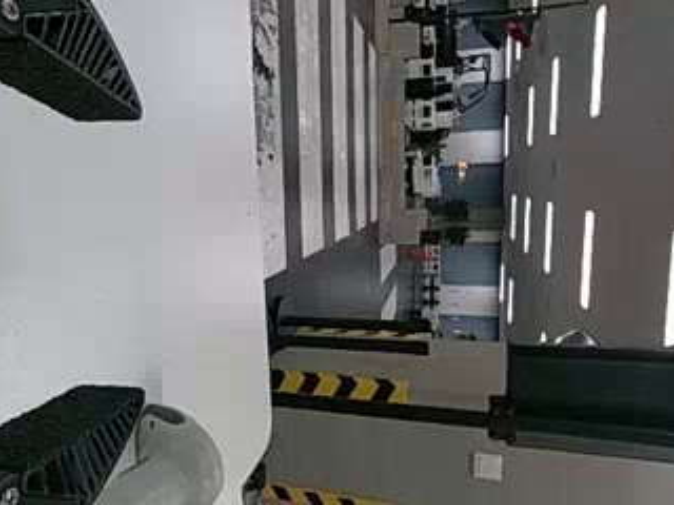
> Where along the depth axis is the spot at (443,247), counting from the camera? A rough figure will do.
Approx. 1349 cm.
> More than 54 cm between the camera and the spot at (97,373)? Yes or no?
No.
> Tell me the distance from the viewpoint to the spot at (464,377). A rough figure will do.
Approx. 237 cm.
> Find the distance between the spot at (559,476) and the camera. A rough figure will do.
Approx. 211 cm.
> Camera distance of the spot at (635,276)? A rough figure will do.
Approx. 446 cm.
